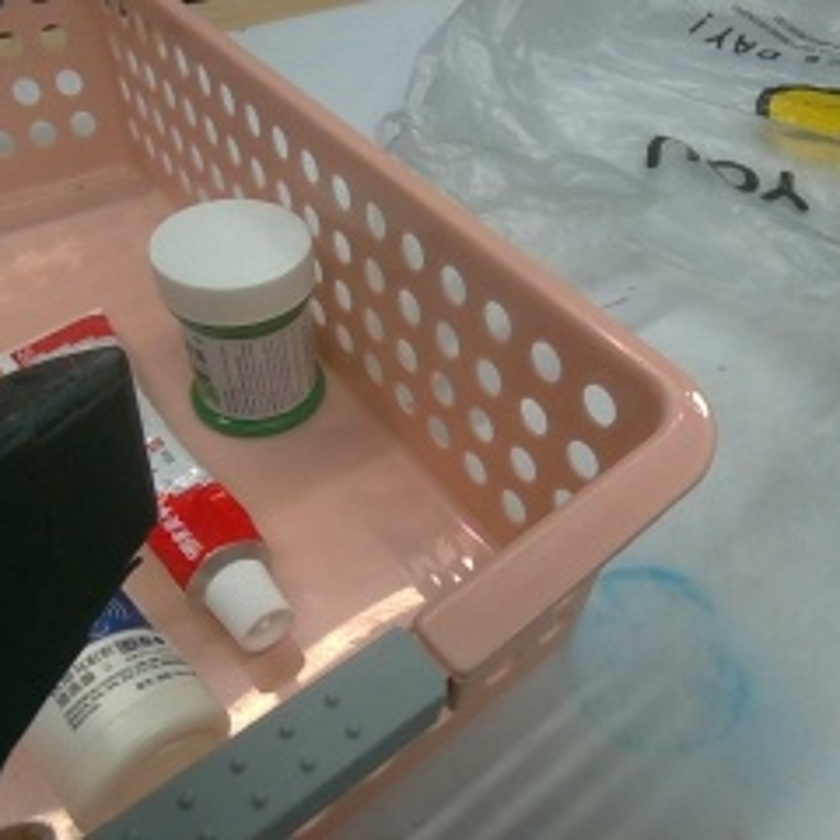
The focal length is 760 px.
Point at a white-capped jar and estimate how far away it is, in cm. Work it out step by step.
Pixel: (229, 246)
Edge pixels: (220, 200), (267, 433)
Span in pixels = √((267 - 220)² + (433 - 200)²) = 238 px
Actual span ≈ 6.5 cm
Distance = focal length × actual span / span in pixels = 760 × 6.5 / 238 = 20.8 cm
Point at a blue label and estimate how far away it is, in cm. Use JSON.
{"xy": [131, 621], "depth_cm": 15.1}
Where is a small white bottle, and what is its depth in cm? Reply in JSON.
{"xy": [131, 719], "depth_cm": 13.5}
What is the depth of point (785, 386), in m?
0.253
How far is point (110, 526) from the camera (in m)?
0.076
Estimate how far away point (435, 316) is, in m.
0.177
